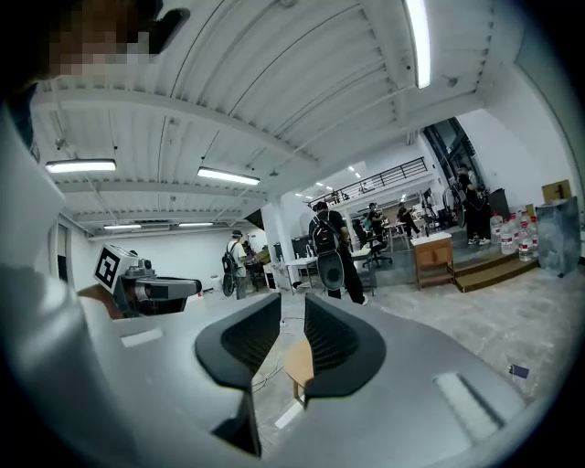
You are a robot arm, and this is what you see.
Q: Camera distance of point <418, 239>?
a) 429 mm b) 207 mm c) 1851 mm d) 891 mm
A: c
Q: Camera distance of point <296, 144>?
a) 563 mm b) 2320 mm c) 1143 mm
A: b
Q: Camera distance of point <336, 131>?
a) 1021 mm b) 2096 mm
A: b
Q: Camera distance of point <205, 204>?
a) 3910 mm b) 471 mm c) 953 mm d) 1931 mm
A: a
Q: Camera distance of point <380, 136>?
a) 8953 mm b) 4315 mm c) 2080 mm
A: c
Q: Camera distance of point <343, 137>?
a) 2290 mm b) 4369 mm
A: a
